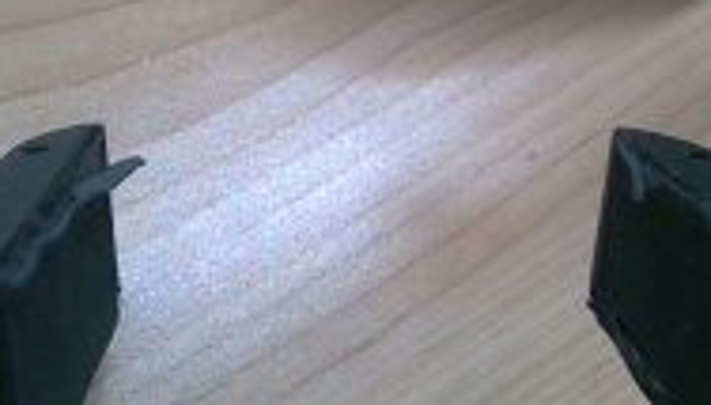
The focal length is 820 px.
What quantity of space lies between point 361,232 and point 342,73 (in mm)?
31

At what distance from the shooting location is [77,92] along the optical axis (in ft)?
0.41

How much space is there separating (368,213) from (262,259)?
0.02m

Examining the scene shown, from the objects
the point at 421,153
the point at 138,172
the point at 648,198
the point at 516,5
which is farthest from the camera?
the point at 516,5

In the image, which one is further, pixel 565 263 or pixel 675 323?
pixel 565 263

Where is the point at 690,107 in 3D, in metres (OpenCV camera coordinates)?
(0.069, -0.020, 0.173)

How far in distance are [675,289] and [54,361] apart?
0.06 meters

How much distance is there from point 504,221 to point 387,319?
30 mm

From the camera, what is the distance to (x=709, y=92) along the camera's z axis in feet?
0.58

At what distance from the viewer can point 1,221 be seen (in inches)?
2.63

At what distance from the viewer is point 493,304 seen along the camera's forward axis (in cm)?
13.5

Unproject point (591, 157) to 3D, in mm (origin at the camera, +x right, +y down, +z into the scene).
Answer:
(44, -9, 157)

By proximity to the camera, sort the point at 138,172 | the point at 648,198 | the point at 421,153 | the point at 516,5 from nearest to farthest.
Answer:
1. the point at 648,198
2. the point at 138,172
3. the point at 421,153
4. the point at 516,5

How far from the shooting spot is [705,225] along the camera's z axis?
0.253ft

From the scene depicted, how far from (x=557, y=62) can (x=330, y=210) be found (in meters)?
0.06

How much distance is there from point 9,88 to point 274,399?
6.2 cm

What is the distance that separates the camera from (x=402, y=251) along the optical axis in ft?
0.44

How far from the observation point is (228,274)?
0.398 ft

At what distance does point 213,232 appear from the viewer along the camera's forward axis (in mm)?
123

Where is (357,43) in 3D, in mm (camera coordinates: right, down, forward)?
(0, -29, 151)

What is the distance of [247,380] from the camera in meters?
0.12
